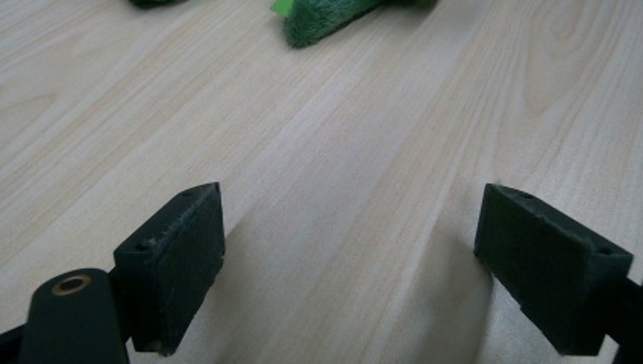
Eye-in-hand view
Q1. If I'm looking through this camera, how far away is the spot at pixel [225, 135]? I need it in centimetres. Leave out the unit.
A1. 12.4

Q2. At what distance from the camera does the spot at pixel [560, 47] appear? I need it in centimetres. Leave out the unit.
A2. 14.8

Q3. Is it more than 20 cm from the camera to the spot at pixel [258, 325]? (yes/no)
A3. no

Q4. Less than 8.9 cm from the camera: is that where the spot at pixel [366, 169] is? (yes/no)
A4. no

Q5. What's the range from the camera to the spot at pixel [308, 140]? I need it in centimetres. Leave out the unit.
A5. 12.4

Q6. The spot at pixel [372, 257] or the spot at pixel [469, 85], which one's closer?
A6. spot at pixel [372, 257]

